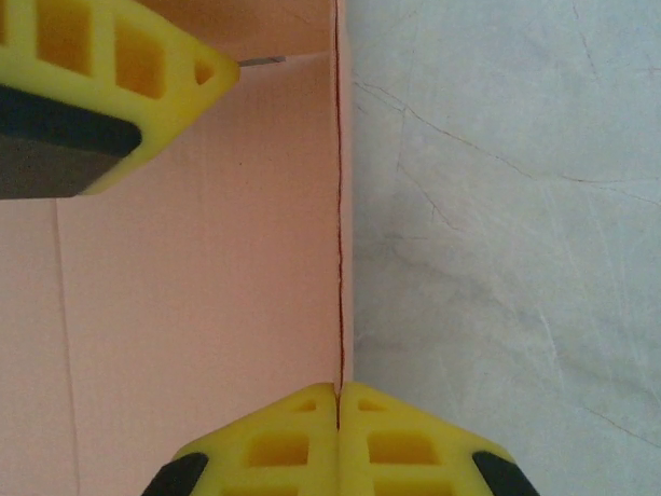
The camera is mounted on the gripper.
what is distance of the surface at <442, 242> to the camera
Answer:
approximately 13.3 cm
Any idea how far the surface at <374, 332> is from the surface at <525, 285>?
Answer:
approximately 4.9 cm
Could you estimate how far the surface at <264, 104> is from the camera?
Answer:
approximately 12.7 cm
